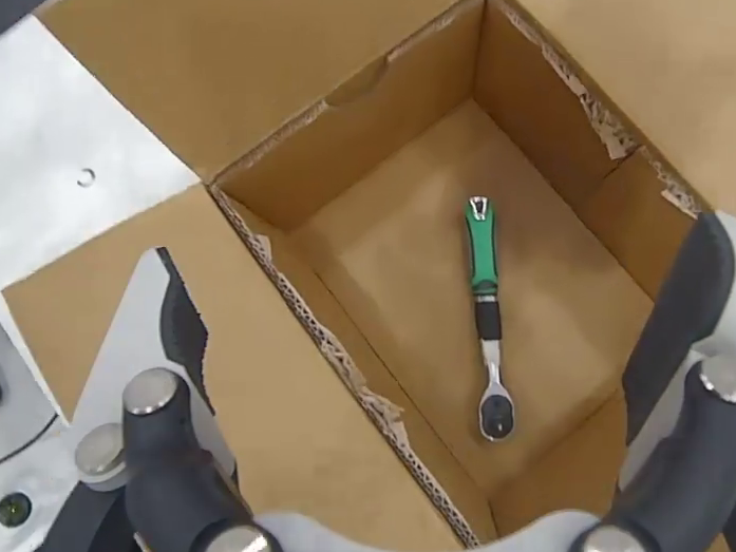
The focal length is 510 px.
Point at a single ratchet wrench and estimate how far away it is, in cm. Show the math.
Position in the image: (483, 313)
Endpoints: (482, 197), (498, 441)
Apparent span = sqrt((498 - 482)**2 + (441 - 197)**2) = 245 px
Physical span ~ 19.3 cm
Depth = focal length * physical span / apparent span = 510 * 19.3 / 245 = 40.2 cm
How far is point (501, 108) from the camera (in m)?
0.446
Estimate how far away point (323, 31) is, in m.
0.307
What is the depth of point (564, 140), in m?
0.387
